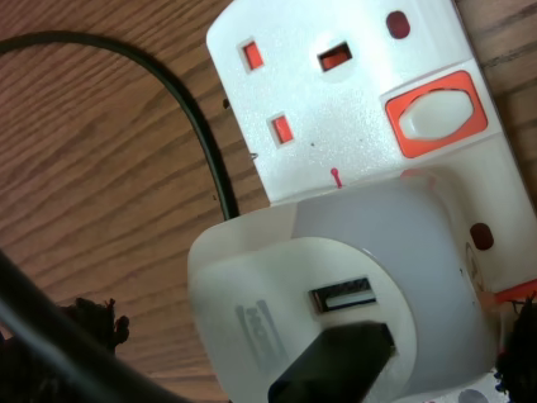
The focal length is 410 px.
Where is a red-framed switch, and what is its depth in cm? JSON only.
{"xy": [433, 118], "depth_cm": 9.9}
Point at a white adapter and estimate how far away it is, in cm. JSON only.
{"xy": [332, 265], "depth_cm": 7.7}
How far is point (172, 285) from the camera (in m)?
0.18
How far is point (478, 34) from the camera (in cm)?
11.4
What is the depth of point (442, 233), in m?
0.07
